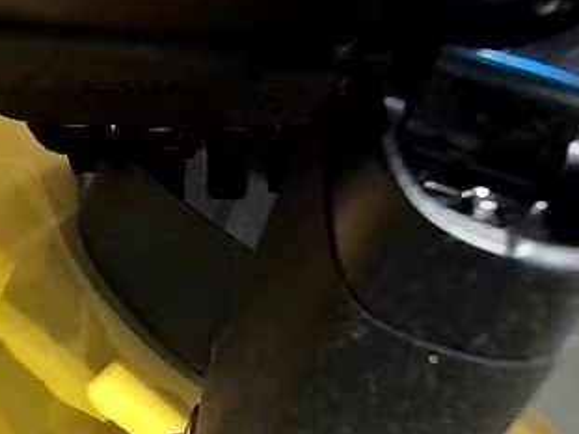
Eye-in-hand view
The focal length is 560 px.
**For this image, determine the depth of the surface at (226, 13).
[A] 2 centimeters
[B] 6 centimeters
[C] 3 centimeters
[D] 4 centimeters**
[B]

**The surface at (127, 90) is it farther from camera than the surface at (125, 291)?
[A] Yes
[B] No**
[B]

**Depth estimate for the surface at (471, 433), please.
[A] 8 centimeters
[B] 3 centimeters
[C] 2 centimeters
[D] 5 centimeters**
[A]

**Need depth of the surface at (112, 334) from the camera.
[A] 64 centimeters
[B] 6 centimeters
[C] 13 centimeters
[D] 29 centimeters**
[C]

**Estimate the camera's range to the surface at (393, 196).
[A] 10 centimeters
[B] 7 centimeters**
[B]

**How far does the camera sit from the surface at (40, 185)?
[A] 15 centimeters
[B] 32 centimeters**
[A]

